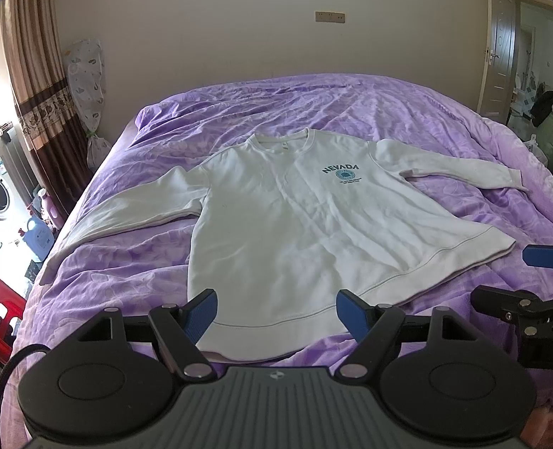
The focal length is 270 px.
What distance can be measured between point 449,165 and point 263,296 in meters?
0.635

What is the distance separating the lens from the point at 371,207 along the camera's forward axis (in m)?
0.518

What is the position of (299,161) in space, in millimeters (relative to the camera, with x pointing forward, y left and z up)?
(674, -59, 164)

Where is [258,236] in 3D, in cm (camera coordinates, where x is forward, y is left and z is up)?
(45.2, 3.0, -2.1)

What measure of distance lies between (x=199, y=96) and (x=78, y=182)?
1124 mm

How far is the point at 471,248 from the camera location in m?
0.309

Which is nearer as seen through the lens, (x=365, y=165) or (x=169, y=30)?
(x=365, y=165)

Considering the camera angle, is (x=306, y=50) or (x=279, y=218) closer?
(x=279, y=218)

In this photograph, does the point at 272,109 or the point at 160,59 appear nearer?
the point at 272,109

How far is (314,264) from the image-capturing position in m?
0.388

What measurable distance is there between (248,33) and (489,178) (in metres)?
1.938

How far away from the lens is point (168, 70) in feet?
5.644

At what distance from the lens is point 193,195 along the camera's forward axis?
559 mm

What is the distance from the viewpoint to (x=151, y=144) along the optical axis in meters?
0.730

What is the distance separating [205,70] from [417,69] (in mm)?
1927

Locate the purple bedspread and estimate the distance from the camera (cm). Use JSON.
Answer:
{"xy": [399, 110], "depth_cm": 89.5}

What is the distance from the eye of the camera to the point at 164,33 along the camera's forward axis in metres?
1.509

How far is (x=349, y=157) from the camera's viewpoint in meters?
0.686
